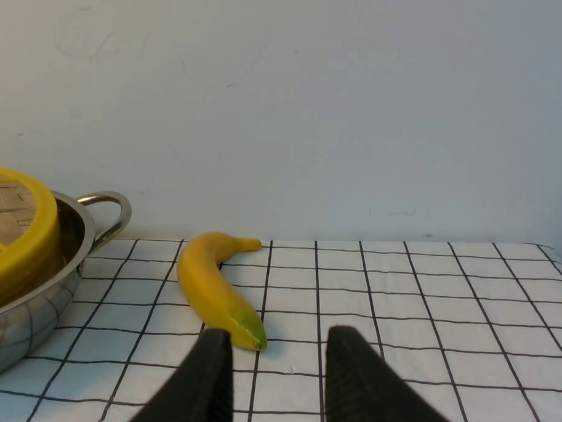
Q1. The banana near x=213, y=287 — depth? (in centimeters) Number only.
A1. 46.1

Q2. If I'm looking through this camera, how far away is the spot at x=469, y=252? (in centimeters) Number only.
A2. 59.8

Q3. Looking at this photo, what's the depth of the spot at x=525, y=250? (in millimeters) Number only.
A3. 609

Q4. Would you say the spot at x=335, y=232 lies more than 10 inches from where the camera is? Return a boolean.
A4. true

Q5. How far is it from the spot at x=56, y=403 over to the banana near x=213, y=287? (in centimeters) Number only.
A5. 14.5

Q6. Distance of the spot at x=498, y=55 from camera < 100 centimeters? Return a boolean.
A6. true

